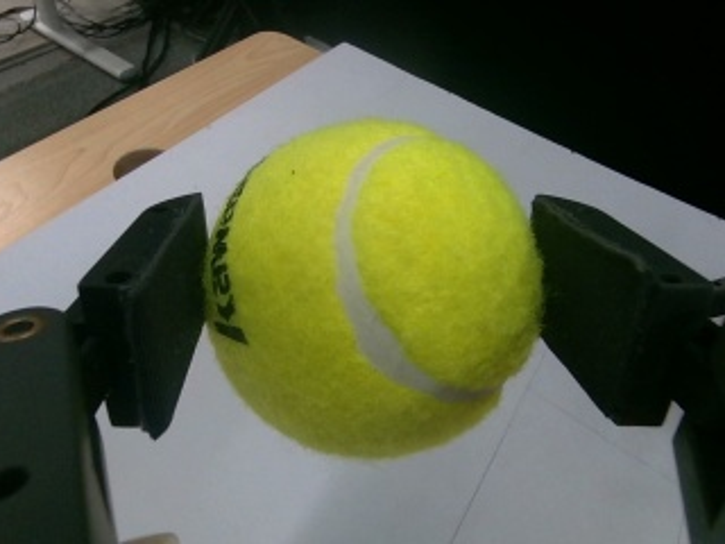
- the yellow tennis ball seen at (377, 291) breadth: 6.6 cm
